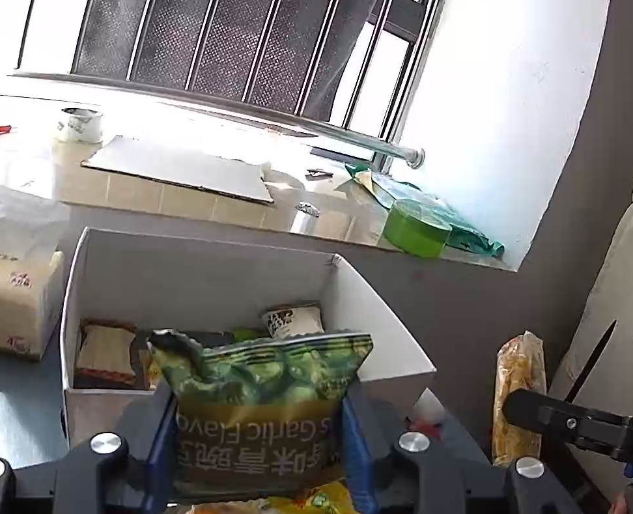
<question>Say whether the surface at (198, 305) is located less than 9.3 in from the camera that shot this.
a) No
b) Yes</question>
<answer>a) No</answer>
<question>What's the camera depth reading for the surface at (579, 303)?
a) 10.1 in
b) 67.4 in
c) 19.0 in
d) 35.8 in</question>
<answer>d) 35.8 in</answer>
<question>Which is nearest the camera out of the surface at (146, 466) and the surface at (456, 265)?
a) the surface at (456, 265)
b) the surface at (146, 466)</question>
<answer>b) the surface at (146, 466)</answer>
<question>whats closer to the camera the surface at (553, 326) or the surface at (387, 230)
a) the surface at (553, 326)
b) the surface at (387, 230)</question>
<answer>b) the surface at (387, 230)</answer>
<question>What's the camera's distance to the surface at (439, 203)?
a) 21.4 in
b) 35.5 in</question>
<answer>b) 35.5 in</answer>
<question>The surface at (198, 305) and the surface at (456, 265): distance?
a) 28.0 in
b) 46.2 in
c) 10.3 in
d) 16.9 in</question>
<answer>d) 16.9 in</answer>
